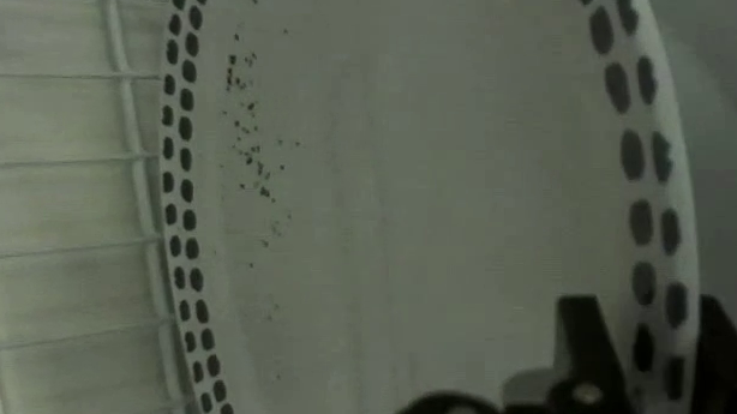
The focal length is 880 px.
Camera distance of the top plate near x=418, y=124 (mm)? 239
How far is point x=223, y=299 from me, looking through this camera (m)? 0.320
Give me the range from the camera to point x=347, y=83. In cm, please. 25.9
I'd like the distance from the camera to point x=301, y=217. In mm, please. 285
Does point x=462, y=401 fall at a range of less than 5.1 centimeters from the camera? no
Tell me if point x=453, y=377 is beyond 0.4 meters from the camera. no
